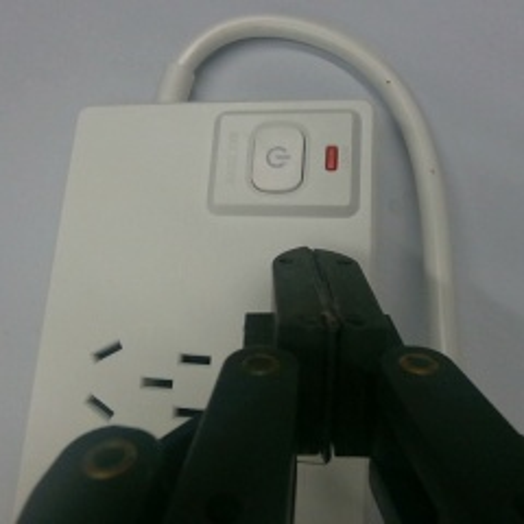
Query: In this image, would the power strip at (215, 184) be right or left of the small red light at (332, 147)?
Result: left
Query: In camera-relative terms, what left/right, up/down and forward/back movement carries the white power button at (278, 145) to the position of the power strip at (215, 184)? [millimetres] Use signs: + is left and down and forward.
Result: (+17, +10, +0)
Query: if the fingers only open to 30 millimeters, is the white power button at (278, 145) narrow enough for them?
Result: yes
